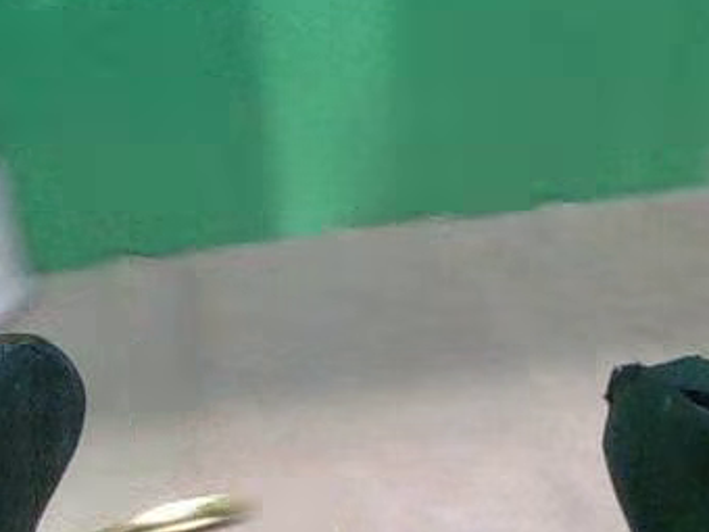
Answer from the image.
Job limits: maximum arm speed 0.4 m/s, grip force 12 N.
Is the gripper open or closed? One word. Open
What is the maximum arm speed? 0.4 m/s
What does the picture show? Two dark gripper fingers are spread apart over a pale surface, with a blurry, shiny gold-coloured object at the bottom and a green area at the top.
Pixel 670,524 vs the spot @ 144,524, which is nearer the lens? pixel 670,524
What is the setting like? A plain, pale greyish-beige surface meets a green area along a slanted edge.
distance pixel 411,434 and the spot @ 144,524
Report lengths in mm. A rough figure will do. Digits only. 122
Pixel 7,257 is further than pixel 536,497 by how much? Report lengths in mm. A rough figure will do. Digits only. 138
